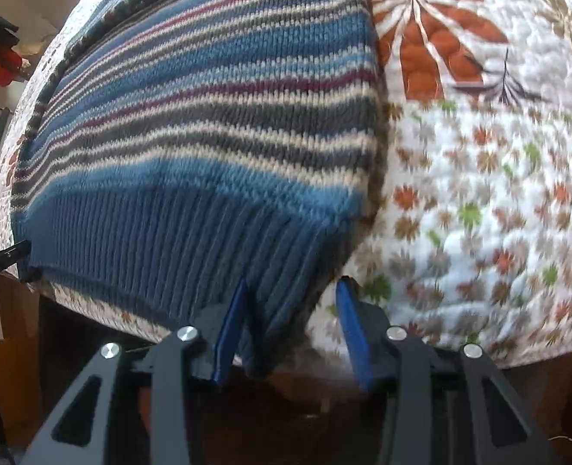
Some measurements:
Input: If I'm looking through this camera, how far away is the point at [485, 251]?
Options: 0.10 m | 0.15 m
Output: 0.10 m
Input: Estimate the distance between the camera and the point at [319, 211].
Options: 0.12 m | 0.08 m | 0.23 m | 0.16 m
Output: 0.12 m
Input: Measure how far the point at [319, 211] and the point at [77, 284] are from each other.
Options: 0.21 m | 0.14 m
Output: 0.21 m
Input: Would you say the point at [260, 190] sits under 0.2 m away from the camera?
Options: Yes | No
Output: Yes
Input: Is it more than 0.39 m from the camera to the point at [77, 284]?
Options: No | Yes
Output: No
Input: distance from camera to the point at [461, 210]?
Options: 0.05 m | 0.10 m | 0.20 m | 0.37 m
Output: 0.10 m
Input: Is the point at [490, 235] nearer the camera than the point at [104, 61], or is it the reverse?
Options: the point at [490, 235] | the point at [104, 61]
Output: the point at [490, 235]
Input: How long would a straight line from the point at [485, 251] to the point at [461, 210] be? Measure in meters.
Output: 0.02 m
